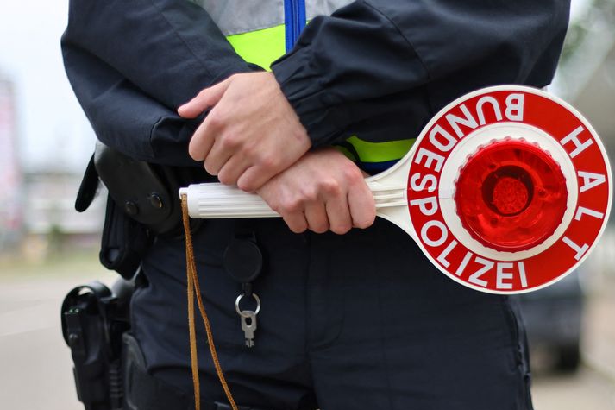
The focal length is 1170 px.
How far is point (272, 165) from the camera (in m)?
0.912
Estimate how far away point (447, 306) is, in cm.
99.4
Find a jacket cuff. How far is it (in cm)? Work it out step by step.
Pixel: (310, 97)
Opposite edges: (285, 56), (333, 141)
Span in pixels = sqrt((333 - 285)**2 + (141 - 56)**2) = 98 px
Actual span ~ 7.5 cm
Distance from the camera = focal length * actual span / span in pixels = 1170 * 7.5 / 98 = 89.5 cm
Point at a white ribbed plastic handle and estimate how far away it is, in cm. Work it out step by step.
Pixel: (257, 207)
Opposite edges: (179, 195), (404, 193)
Span in pixels = sqrt((404 - 179)**2 + (195 - 193)**2) = 225 px
Actual span ~ 18.2 cm
Distance from the camera = focal length * actual span / span in pixels = 1170 * 18.2 / 225 = 94.6 cm
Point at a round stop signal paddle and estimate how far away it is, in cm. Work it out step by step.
Pixel: (484, 189)
Opposite edges: (191, 206), (608, 186)
Span in pixels = sqrt((608 - 191)**2 + (206 - 186)**2) = 417 px
Actual span ~ 32.8 cm
Distance from the camera = focal length * actual span / span in pixels = 1170 * 32.8 / 417 = 92.0 cm
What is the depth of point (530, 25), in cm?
92.8
